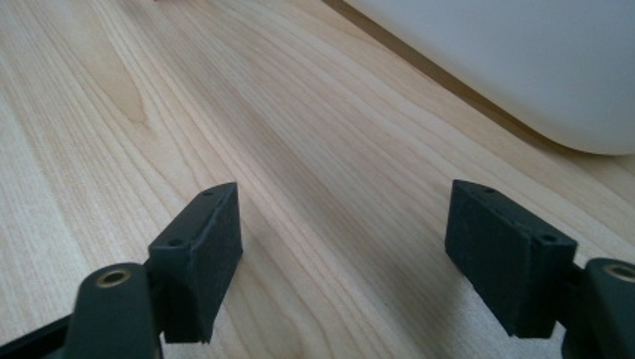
* **farther of point (598, 271) and point (405, 111):** point (405, 111)
* **farther of point (569, 123) and point (240, 15):** point (240, 15)
* **measured depth of point (65, 181) (millimeters):** 118
* **point (258, 177) camera range (millimeters):** 119
